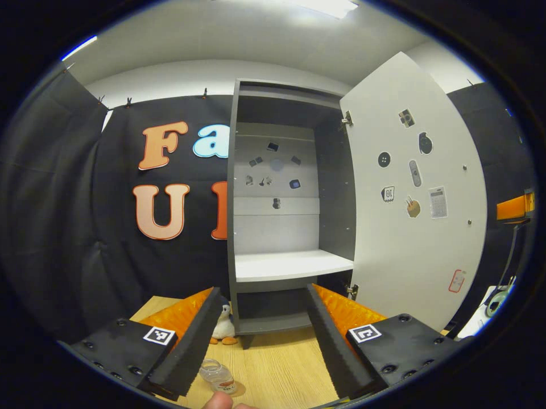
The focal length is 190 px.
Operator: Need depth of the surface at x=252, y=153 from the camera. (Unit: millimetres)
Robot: About 718 mm.
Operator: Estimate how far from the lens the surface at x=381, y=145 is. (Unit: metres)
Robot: The depth is 0.373 m.
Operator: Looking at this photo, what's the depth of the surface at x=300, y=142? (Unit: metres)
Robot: Approximately 0.770 m.
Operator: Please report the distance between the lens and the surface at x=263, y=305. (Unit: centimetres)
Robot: Its depth is about 55.1 cm.
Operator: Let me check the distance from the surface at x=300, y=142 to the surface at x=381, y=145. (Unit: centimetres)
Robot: 45.0 cm or so.
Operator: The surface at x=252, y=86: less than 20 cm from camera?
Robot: No.
